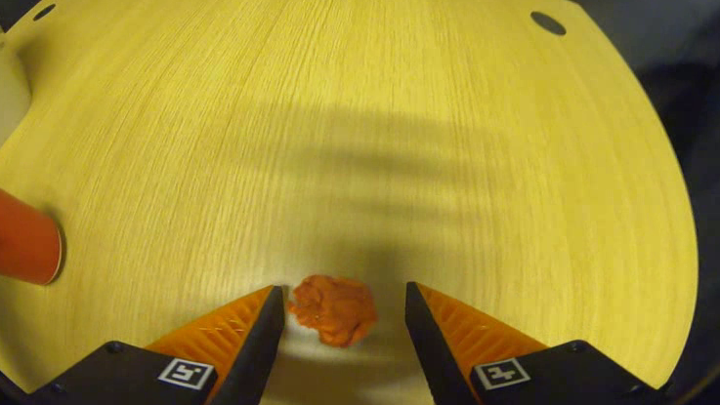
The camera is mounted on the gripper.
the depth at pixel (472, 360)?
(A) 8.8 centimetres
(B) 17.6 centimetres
(A) 8.8 centimetres
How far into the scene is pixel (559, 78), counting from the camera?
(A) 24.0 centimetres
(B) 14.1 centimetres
(A) 24.0 centimetres
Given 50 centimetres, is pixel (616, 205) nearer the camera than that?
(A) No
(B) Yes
(B) Yes
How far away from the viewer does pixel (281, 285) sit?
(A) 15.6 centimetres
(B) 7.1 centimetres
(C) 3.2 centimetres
(A) 15.6 centimetres
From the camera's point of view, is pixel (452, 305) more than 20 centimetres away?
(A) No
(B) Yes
(A) No
